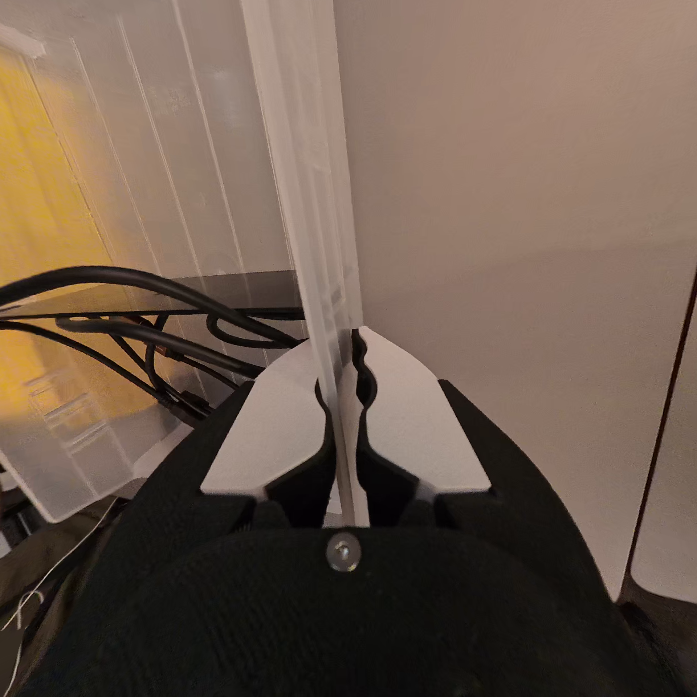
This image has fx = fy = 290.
### Say the depth of the point at (202, 82). Roughly is fine. Tell me briefly.
15 cm or so.

### What is the depth value of the point at (404, 431)? Roughly is fine. Tell me briefly.
8 cm or so.

### Camera-to-point at (673, 139) range? Roughly is fine. Tell me briefly.
Approximately 15 cm.

### Tell me the distance from the viewpoint to the point at (264, 450). Roughly is fine. Tell me briefly.
It's about 7 cm away.

### Can you measure the point at (673, 139) to the point at (404, 431)? Roughly is fine. Tell me briefly.
I get 21 cm.

### Which is the more distant of the point at (681, 249) and the point at (194, 396)? Tell me briefly.
The point at (194, 396), I'd say.

